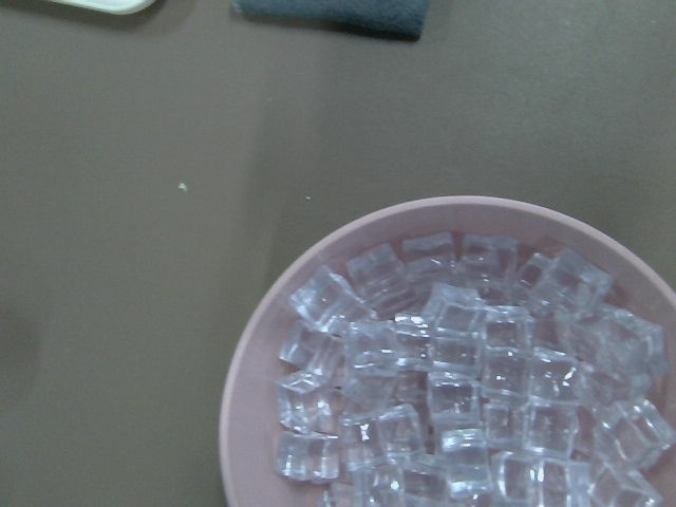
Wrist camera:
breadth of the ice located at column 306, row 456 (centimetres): 3.1
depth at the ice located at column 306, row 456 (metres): 0.246
